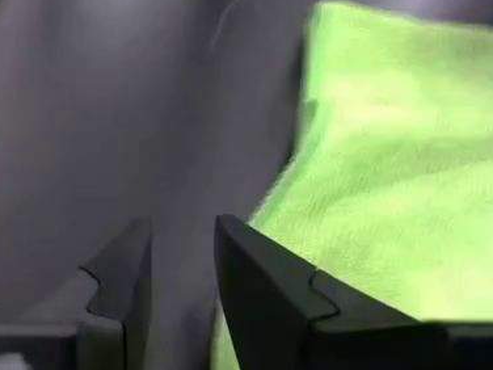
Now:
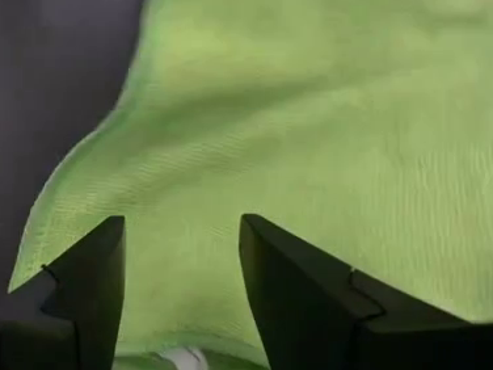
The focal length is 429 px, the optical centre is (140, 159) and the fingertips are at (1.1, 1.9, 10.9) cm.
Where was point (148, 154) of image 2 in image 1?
[336, 195]
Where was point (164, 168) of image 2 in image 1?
[355, 211]
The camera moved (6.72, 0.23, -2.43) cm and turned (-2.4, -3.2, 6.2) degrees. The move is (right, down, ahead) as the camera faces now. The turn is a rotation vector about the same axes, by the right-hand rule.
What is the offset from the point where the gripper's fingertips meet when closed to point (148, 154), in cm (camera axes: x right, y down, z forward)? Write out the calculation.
Match in image 1: (336, 195)
Lens distortion: small
Without the rotation = (336, 195) rotated by (2.4, 3.2, -6.2) degrees = (367, 155)
Parallax in x = 367 - 148 = 219 px
Pixels from centre = 367 - 140 = 227 px
Depth = (focal length * move right - pixels from centre * move ahead) / parallax = (429 * 6.72 - 227 * (-2.43)) / 219 = (2882.88 - (-551.61)) / 219 = 3434.49 / 219 = 15.7 cm
Right of the camera = (x - centre x) * depth / focal length = (148 - 140) * 15.7 / 429 = 0.3 cm
Down from the camera = (y - centre y) * depth / focal length = (154 - 159) * 15.7 / 429 = -0.2 cm
Offset = (right, down, depth) - fingertips = (0.3, -0.2, 15.7) - (1.1, 1.9, 10.9) = (-0.8, -2.1, 4.8) cm
Between the fingers? no
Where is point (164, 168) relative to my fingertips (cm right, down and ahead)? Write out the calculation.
Match in image 1: (355, 211)
Lens distortion: small
Without the rotation = (355, 211) rotated by (2.4, 3.2, -6.2) degrees = (389, 169)
Parallax in x = 389 - 164 = 225 px
Pixels from centre = 389 - 140 = 249 px
Depth = (focal length * move right - pixels from centre * move ahead) / parallax = (429 * 6.72 - 249 * (-2.43)) / 225 = (2882.88 - (-605.07)) / 225 = 3487.95 / 225 = 15.5 cm
Right of the camera = (x - centre x) * depth / focal length = (164 - 140) * 15.5 / 429 = 0.9 cm
Down from the camera = (y - centre y) * depth / focal length = (168 - 159) * 15.5 / 429 = 0.3 cm
Offset = (right, down, depth) - fingertips = (0.9, 0.3, 15.5) - (1.1, 1.9, 10.9) = (-0.2, -1.6, 4.6) cm
Between the fingers? no
